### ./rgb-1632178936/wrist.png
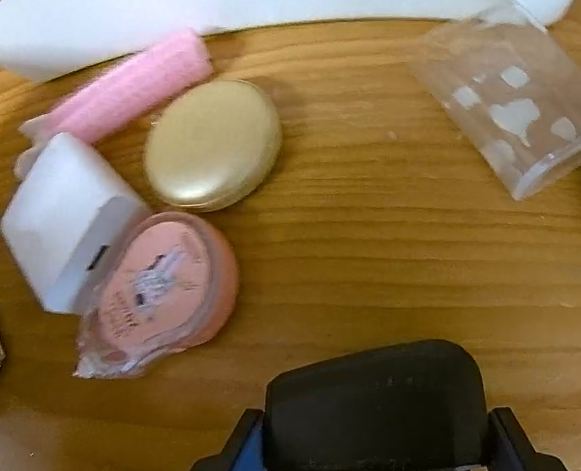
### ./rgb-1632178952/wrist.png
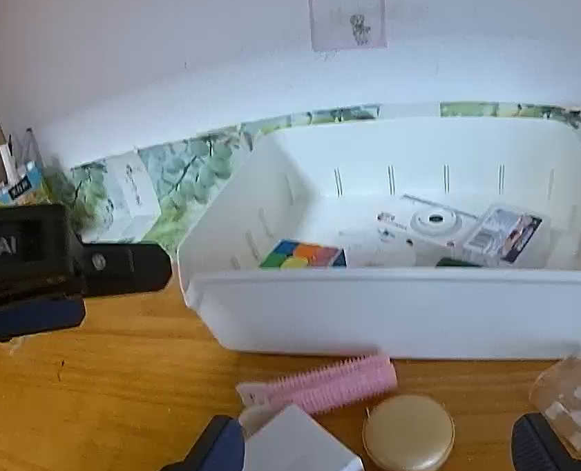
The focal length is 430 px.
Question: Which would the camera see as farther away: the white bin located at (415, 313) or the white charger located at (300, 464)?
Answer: The white bin is further.

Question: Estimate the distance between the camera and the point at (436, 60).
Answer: It's 0.37 m away.

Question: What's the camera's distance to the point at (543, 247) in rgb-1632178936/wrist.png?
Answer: Approximately 0.12 m.

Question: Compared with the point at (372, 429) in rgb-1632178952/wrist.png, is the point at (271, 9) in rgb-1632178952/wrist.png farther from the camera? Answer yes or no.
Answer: yes

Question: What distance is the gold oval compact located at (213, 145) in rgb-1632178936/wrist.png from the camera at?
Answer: Maybe 0.15 m.

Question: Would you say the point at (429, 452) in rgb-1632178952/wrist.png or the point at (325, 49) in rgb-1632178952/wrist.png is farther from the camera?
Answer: The farther one is the point at (325, 49) in rgb-1632178952/wrist.png.

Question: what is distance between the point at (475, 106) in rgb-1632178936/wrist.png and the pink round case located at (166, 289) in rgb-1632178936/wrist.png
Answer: Estimated: 0.12 m.

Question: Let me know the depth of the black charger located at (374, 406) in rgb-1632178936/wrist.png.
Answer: 0.10 m, roughly.

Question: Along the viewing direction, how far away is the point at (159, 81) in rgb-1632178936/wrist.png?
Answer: 0.17 m, roughly.

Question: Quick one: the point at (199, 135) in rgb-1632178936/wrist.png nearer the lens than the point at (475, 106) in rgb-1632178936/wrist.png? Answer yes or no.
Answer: no

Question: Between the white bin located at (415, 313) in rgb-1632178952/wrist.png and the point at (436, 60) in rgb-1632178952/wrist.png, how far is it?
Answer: 0.26 m or so.

